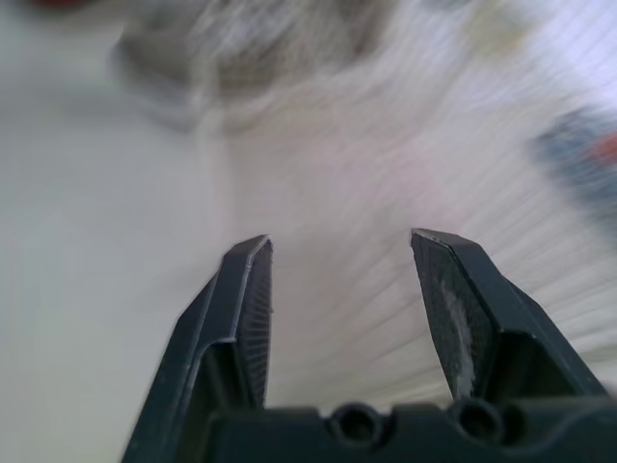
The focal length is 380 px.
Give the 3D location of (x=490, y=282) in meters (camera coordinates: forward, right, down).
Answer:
(0.069, 0.032, 0.009)

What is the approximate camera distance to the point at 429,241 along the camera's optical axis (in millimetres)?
90

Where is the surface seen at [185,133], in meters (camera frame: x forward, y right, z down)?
(0.327, -0.110, -0.087)

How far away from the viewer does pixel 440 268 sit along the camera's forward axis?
3.27 inches

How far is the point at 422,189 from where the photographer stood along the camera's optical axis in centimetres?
36.0

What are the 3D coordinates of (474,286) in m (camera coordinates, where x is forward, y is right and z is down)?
(0.067, 0.029, 0.010)

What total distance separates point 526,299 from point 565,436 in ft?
0.075

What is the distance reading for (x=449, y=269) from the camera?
0.252 ft

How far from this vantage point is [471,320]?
68 mm

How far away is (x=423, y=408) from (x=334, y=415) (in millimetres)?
14

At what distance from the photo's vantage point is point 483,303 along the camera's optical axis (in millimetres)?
65

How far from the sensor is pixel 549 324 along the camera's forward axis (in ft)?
0.211

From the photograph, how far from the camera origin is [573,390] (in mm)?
62

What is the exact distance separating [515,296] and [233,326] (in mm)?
50

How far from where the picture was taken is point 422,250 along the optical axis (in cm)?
9.7
